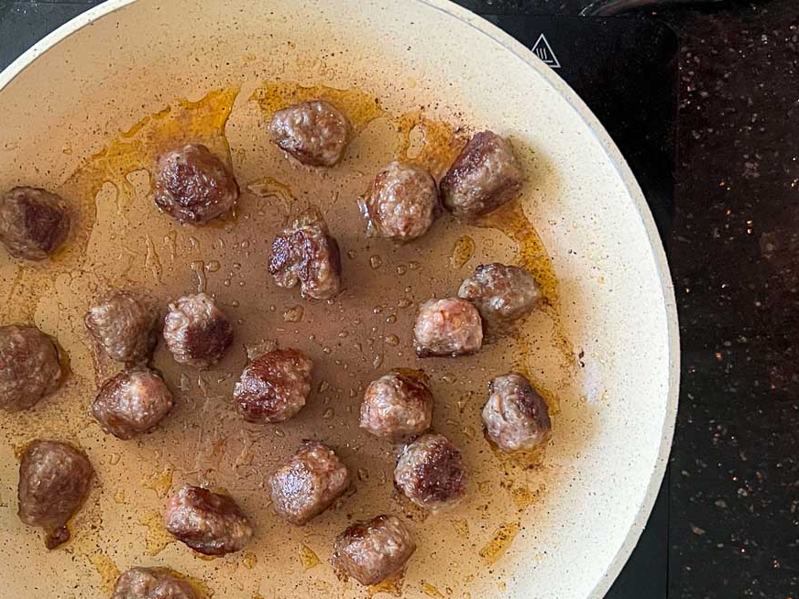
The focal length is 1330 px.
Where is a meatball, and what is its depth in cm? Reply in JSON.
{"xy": [52, 487], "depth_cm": 50.0}
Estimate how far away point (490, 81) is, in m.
0.49
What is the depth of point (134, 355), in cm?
50.9
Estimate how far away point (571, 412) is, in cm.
50.7
